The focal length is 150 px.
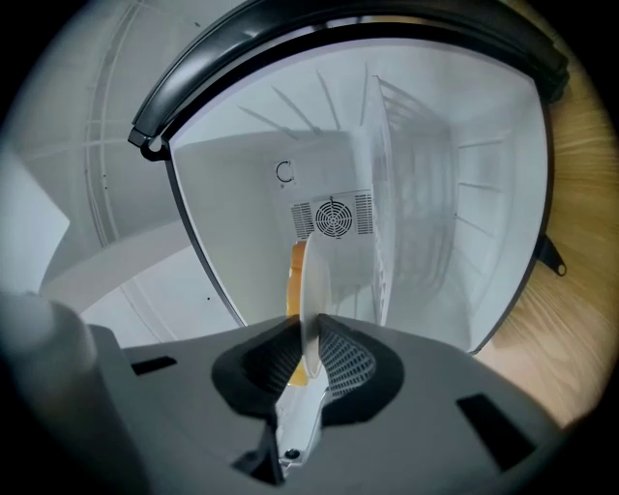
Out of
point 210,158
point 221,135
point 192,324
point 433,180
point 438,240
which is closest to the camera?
point 221,135

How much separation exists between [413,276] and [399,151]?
27.7 cm

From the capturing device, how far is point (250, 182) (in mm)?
249

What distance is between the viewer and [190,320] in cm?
178.5

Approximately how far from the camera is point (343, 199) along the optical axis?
28.4 centimetres

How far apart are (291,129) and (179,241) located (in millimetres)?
1090

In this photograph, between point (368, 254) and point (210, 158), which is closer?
point (210, 158)

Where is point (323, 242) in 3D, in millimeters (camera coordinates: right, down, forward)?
(31, -9, 341)

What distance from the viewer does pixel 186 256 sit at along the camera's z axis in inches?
74.45

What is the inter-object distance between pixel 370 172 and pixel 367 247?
15.7cm

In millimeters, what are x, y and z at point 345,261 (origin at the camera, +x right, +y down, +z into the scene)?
(86, 38, 347)

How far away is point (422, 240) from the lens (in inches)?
10.66

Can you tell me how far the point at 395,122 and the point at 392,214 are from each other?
204 millimetres

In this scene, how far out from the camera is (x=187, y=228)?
0.541ft

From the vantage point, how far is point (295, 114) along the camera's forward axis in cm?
14.2

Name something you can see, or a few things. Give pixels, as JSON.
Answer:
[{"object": "plate", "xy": [312, 276]}, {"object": "food", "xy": [292, 279]}, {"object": "wire shelf", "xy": [388, 194]}]

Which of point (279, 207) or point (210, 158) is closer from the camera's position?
point (210, 158)

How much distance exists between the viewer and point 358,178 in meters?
0.259
